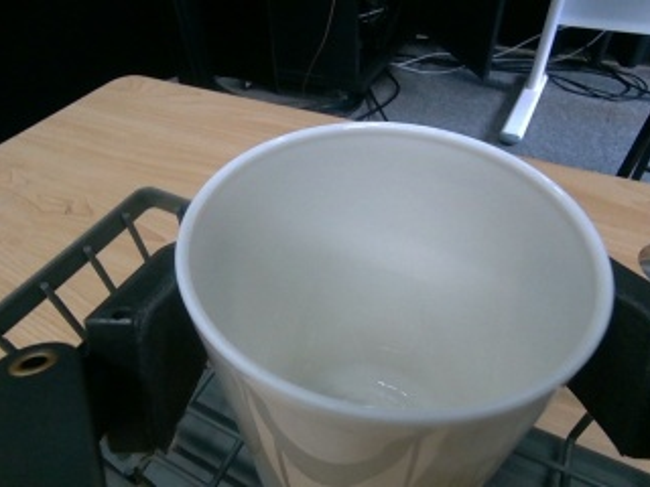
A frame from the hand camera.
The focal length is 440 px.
Give the depth of the spot at pixel (579,63) relative to the camera. [centimeters]
Roughly 168.6cm

What's the camera's distance to the spot at pixel (419,329) in centimeters?
Roughly 12.9cm

Pick the farther one: the spot at pixel (128,321) or the spot at pixel (98,246).
The spot at pixel (98,246)

What's the as-the-crow-flies distance from the spot at pixel (435,82) to the spot at pixel (128,321) in centimeters?
Roughly 178.7cm

Is the spot at pixel (395,128) more than 6cm from where the picture was taken? Answer yes or no.
Yes

What's the distance between the spot at pixel (395,128) and the spot at pixel (78,281) in centimeters?
Roughly 26.6cm

Tell me how far it is between the spot at pixel (579,63) and the spot at pixel (98,246). [centimeters]
Roughly 198.4cm

